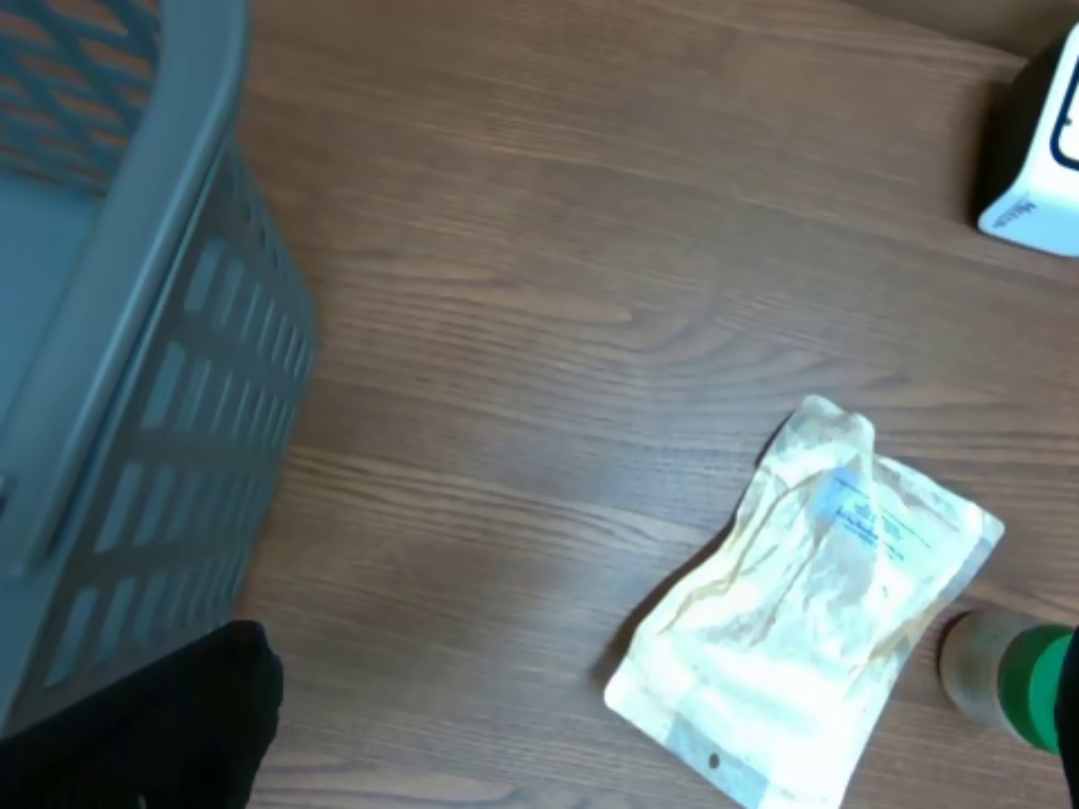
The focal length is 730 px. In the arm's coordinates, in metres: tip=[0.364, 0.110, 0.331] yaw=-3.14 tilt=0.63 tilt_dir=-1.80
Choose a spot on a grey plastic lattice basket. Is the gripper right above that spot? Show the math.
Grey plastic lattice basket: pixel (115, 385)
Spot straight below the gripper: (536, 554)
Offset right in the image ≈ -0.107 m
Offset up in the image ≈ 0.048 m
Image right, in the arm's axes = (cos(yaw), sin(yaw)) = (cos(-3.14), sin(-3.14)) = (-1.000, -0.002)
Image up, in the arm's axes = (-sin(yaw), cos(yaw)) = (0.002, -1.000)
Move = offset right × image right + offset up × image up = -0.107 × (-1.000, -0.002) + 0.048 × (0.002, -1.000) = (0.107, -0.048) m
Target = tip + move = (0.364, 0.110) + (0.107, -0.048) = (0.471, 0.062) m
Length of the move = √(0.107² + (-0.048)²) = 0.117 m
Lined up (within 0.02 m)? 0.117 ≥ 0.02, so no
